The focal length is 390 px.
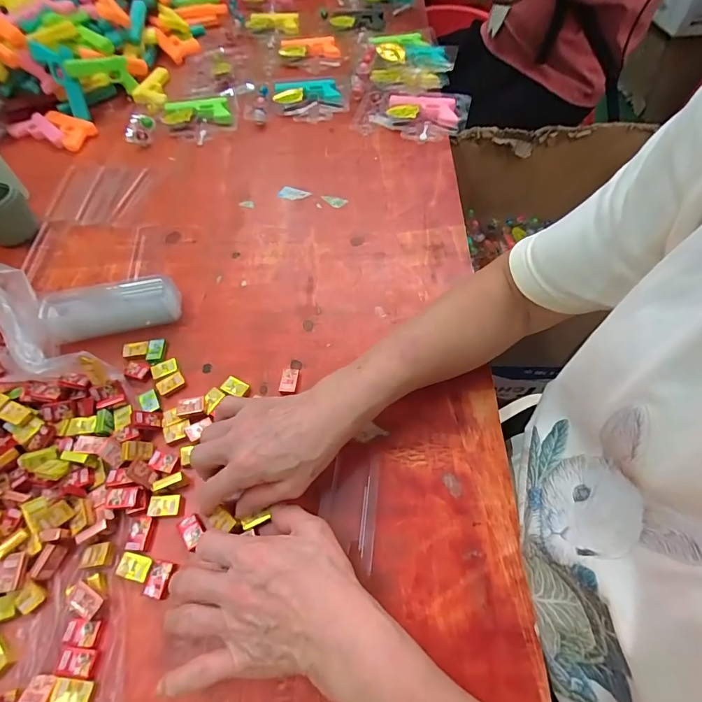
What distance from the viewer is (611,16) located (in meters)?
0.786

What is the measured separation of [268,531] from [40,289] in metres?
0.422

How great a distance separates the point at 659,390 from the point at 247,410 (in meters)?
0.279

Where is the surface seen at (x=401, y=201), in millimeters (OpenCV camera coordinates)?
(70, -208, 547)

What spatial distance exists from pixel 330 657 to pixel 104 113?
878mm

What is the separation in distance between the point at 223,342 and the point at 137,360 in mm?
90

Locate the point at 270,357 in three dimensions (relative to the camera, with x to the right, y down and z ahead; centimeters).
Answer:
(-8.5, 0.7, 42.0)

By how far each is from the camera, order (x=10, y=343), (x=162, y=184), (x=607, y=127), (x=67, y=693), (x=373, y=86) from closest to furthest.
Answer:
(x=67, y=693) → (x=10, y=343) → (x=162, y=184) → (x=373, y=86) → (x=607, y=127)

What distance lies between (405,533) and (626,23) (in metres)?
1.007

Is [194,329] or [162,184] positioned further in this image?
[162,184]

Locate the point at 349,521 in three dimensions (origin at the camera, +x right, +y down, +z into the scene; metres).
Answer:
(-0.001, 0.143, 0.332)

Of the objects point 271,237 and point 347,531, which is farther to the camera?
point 271,237

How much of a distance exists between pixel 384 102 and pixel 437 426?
0.563 metres

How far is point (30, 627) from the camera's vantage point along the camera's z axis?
30.2 cm

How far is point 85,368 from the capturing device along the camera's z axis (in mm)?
388

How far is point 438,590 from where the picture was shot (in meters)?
0.301

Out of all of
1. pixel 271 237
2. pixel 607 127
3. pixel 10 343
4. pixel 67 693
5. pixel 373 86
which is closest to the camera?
pixel 67 693

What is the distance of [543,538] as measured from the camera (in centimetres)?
26.9

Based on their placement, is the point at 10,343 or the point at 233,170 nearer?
the point at 10,343

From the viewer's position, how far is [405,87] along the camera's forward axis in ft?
2.205

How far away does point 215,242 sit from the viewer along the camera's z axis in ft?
1.720

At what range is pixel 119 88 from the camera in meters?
0.729

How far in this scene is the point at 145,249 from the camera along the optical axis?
1.687 ft
